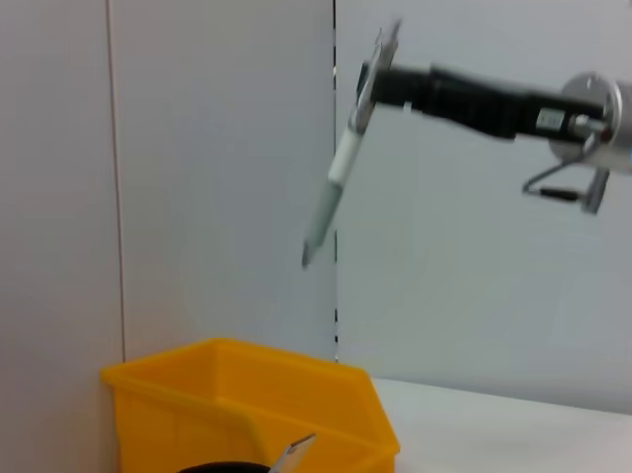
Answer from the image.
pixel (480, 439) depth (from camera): 749 millimeters
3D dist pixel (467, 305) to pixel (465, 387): 110 millimeters
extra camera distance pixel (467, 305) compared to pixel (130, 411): 320 millimeters
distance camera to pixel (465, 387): 919 millimeters
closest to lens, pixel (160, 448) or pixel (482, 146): pixel (160, 448)
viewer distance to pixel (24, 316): 532 millimeters
